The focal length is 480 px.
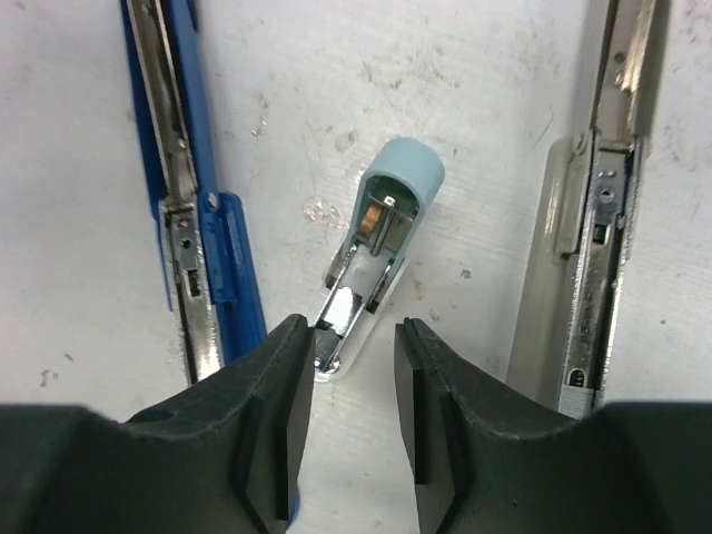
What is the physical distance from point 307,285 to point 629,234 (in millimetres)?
128

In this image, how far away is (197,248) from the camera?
0.625 feet

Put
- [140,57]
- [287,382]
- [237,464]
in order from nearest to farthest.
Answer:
1. [237,464]
2. [287,382]
3. [140,57]

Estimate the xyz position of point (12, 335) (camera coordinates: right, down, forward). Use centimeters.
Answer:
(-16.4, 3.3, 23.1)

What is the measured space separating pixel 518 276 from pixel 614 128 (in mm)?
66

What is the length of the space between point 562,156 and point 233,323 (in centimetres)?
15.1

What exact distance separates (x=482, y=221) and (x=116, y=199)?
0.165 meters

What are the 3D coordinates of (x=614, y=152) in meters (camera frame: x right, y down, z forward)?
(0.094, -0.041, 0.173)

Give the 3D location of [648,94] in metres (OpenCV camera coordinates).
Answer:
(0.106, -0.063, 0.172)

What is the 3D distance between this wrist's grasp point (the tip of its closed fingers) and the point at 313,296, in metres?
0.065

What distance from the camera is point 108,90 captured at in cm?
22.3

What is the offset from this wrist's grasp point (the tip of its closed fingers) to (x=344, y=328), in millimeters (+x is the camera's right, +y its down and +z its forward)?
(-4, 6, 42)

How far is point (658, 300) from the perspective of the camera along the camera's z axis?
0.637 feet

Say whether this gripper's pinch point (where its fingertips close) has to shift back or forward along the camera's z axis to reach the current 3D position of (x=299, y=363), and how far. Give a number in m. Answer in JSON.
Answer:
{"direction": "back", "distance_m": 0.025}

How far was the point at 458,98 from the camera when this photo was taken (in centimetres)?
20.3

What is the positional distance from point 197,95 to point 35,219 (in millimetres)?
103

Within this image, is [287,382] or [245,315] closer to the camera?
[287,382]

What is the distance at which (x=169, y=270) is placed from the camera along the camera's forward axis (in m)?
0.192

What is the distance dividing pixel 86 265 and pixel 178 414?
18.3cm

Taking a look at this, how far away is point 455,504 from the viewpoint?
6.8cm

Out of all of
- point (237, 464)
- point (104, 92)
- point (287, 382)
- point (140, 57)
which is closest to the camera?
point (237, 464)

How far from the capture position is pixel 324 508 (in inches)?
8.37

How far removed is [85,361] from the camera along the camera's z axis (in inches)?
8.90

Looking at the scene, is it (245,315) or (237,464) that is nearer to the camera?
(237,464)

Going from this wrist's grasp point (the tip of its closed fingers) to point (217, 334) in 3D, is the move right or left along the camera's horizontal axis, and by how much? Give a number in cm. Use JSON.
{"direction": "left", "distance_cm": 5.3}

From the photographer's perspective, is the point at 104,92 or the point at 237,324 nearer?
the point at 237,324

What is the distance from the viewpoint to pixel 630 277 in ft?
0.641
